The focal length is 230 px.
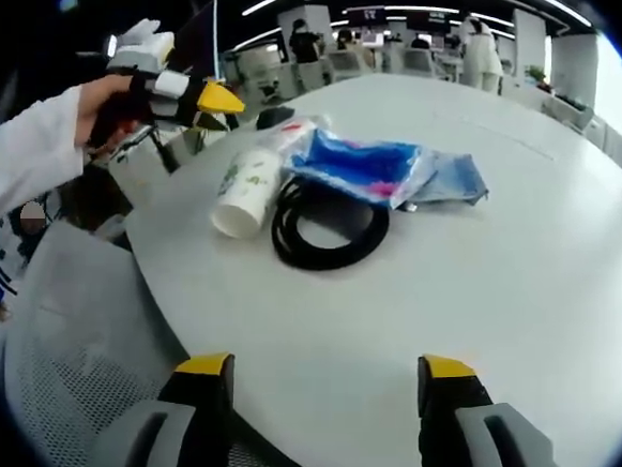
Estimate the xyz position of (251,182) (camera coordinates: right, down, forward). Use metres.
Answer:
(-0.057, -0.049, 0.206)

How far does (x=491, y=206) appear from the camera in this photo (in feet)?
0.621

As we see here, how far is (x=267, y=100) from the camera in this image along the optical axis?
12.578ft

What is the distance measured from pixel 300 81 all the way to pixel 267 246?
12.852 feet

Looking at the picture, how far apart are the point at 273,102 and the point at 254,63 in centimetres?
104.2

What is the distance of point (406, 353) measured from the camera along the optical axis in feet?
0.403

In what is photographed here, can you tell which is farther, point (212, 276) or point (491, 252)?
point (212, 276)

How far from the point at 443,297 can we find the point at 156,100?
31.0cm

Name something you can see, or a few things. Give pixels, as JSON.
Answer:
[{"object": "black cable coil", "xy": [325, 231]}]

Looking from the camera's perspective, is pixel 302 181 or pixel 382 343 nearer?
pixel 382 343

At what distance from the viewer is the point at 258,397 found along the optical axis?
12.1 cm

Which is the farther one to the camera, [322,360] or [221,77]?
[221,77]

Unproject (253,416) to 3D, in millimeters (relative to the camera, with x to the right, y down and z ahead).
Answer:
(-41, 122, 112)

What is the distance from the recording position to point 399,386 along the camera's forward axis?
10.9cm

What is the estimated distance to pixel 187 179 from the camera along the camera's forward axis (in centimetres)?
39.0

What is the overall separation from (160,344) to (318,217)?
0.701ft

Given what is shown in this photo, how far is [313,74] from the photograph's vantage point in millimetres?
2827

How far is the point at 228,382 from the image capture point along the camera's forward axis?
83mm
